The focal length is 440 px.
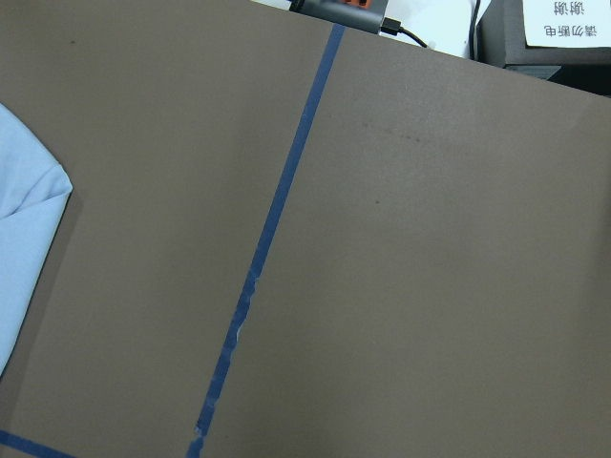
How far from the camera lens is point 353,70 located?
371 millimetres

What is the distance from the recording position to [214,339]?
0.349m

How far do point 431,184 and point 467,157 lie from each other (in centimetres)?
3.7

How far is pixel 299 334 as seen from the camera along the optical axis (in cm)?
34.7

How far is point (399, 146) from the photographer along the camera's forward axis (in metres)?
0.362

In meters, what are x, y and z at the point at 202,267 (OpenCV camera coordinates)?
(-0.084, 0.032, 0.356)

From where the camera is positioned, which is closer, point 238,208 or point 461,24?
point 238,208

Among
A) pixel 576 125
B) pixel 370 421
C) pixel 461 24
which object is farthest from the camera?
pixel 461 24

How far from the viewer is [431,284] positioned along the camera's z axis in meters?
0.348

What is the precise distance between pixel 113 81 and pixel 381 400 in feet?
1.128

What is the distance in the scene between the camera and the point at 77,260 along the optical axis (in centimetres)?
36.1

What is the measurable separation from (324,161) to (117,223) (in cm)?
17.7

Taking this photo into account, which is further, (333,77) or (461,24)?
(461,24)

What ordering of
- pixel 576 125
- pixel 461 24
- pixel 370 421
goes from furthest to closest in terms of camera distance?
pixel 461 24
pixel 576 125
pixel 370 421

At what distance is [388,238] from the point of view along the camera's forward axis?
354 mm

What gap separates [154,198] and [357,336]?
0.199m

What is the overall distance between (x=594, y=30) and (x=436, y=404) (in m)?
0.362

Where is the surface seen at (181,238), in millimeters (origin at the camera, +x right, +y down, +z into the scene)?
(-102, 9, 360)

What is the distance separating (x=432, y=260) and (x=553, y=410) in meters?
0.144

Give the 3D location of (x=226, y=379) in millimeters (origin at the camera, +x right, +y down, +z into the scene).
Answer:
(-62, 118, 344)

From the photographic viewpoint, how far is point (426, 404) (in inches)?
13.29

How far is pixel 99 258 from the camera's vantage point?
14.20 inches
